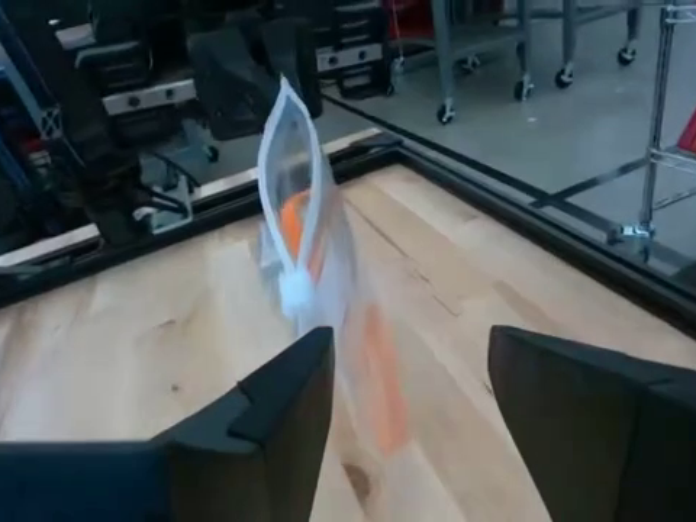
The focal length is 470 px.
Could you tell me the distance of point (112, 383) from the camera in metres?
0.383

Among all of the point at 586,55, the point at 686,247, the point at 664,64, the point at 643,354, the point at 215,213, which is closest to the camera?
the point at 643,354

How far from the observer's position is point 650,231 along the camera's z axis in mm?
1286

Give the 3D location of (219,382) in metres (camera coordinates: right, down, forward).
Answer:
(-0.095, 0.090, 0.353)

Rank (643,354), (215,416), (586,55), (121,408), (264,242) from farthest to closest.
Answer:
(586,55) → (264,242) → (121,408) → (643,354) → (215,416)

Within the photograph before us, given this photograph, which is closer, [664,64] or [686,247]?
[664,64]

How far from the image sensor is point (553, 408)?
7.9 cm

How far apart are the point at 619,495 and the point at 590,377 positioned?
0.054 feet

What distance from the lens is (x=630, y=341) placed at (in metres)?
0.288

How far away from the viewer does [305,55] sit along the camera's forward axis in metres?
0.279

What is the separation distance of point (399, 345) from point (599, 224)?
1.557 meters

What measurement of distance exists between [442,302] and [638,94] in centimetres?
293.8

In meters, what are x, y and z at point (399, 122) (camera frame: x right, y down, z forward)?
(0.352, -0.940, 3.180)

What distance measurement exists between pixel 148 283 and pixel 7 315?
0.545 feet

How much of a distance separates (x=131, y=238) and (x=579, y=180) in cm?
186.6

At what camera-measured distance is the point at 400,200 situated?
0.543 metres

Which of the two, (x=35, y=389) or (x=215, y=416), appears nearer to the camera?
(x=215, y=416)

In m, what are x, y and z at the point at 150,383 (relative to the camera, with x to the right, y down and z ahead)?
(-0.155, 0.096, 0.372)

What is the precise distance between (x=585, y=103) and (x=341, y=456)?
9.882 feet

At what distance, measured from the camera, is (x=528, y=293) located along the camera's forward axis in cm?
35.2

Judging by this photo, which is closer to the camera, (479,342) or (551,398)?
(551,398)

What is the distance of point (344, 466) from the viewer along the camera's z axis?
0.873 feet

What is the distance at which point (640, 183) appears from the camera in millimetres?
1803
